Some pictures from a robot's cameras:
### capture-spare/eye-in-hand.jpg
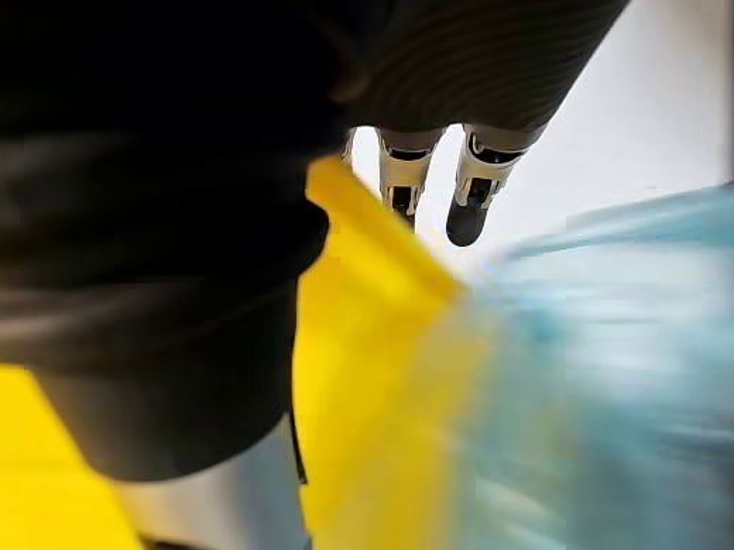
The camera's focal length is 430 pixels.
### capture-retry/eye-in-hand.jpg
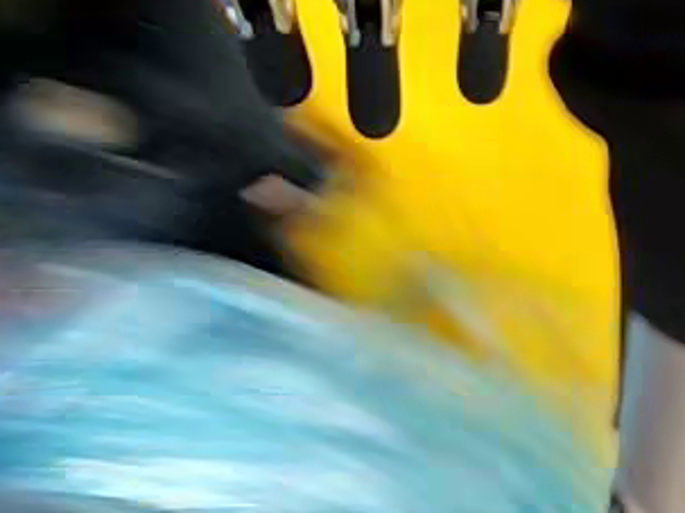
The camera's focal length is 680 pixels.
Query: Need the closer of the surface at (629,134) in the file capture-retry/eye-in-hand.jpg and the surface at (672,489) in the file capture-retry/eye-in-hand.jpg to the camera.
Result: surface at (629,134) in the file capture-retry/eye-in-hand.jpg
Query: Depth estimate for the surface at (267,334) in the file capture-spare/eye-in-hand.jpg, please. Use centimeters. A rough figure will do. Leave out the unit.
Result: 6
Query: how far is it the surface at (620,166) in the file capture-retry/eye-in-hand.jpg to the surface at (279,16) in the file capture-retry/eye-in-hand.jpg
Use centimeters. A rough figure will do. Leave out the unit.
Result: 10
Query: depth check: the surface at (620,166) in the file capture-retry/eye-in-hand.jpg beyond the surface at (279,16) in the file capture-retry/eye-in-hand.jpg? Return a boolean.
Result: false
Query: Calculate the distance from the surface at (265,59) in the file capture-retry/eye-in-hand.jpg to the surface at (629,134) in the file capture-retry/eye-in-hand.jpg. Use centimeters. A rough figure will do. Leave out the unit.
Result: 12
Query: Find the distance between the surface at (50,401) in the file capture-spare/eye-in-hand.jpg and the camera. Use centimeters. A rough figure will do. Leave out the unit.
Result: 5
